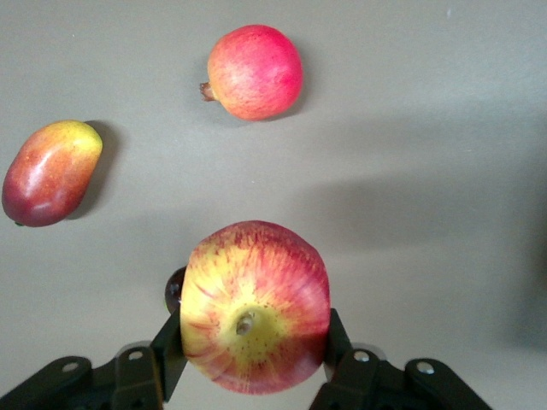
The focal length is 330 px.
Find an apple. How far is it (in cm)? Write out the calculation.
Position in the image: (255, 298)
Edge pixels: (255, 220), (255, 394)
Size in the image = 394 - 220 = 174 px
Physical size ≈ 7.0 cm
Distance from the camera = focal length · physical size / size in the image = 330 · 7.0 / 174 = 13.3 cm
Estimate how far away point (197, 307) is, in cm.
12.8
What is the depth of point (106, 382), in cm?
10.5
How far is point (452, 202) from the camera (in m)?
0.323
